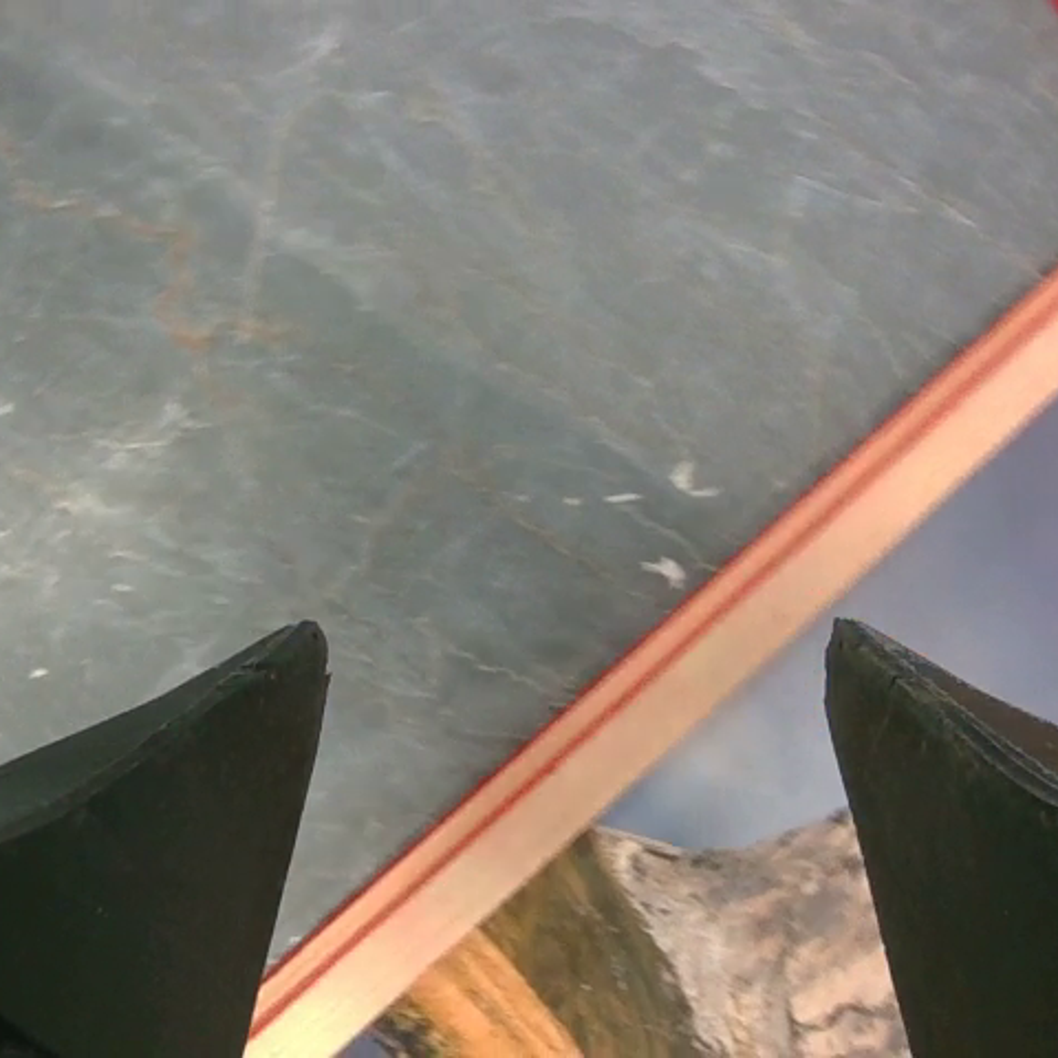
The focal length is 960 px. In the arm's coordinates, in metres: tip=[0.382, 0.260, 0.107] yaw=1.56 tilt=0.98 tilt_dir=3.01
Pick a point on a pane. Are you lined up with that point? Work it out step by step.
Pane: at (366, 318)
Spot straight below the gripper: (508, 630)
Offset right in the image ≈ -0.037 m
Offset up in the image ≈ 0.078 m
Image right, in the arm's axes = (cos(yaw), sin(yaw)) = (cos(1.56), sin(1.56)) = (0.011, 1.000)
Image up, in the arm's axes = (-sin(yaw), cos(yaw)) = (-1.000, 0.011)
Move = offset right × image right + offset up × image up = -0.037 × (0.011, 1.000) + 0.078 × (-1.000, 0.011) = (-0.078, -0.036) m
Target = tip + move = (0.382, 0.260) + (-0.078, -0.036) = (0.304, 0.224) m
Distance to move = √((-0.078)² + (-0.036)²) = 0.086 m
Lined up (within 0.02 m)? 0.086 ≥ 0.02, so no
